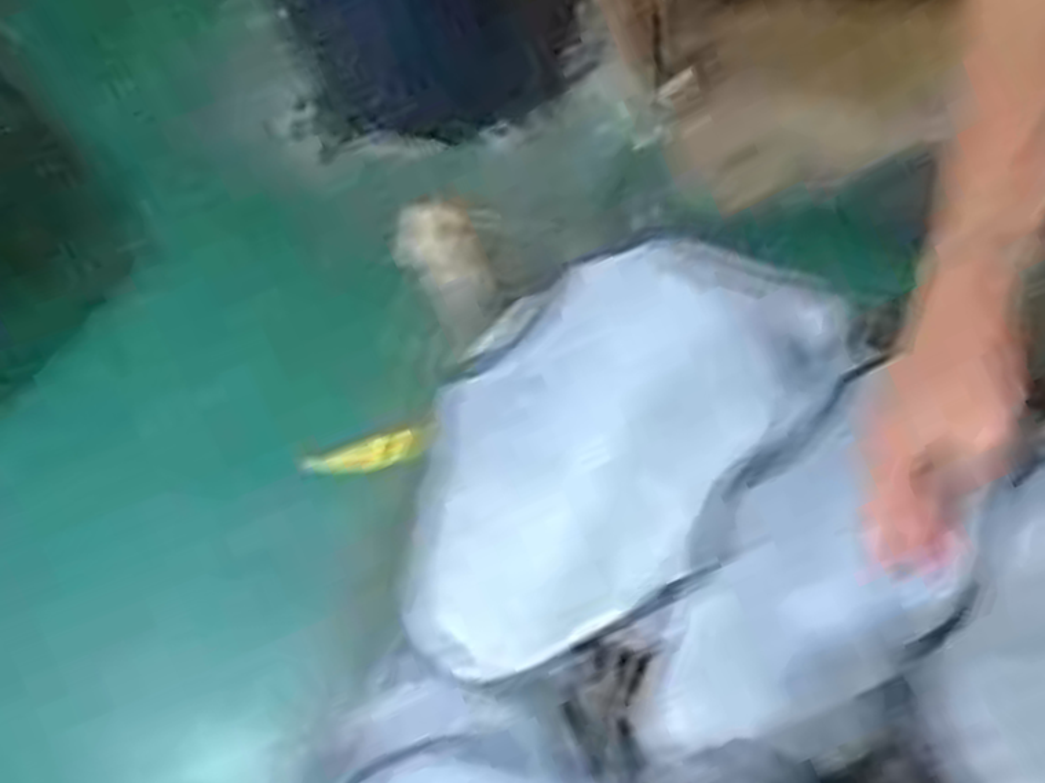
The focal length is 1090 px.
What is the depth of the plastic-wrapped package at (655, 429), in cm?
71.4
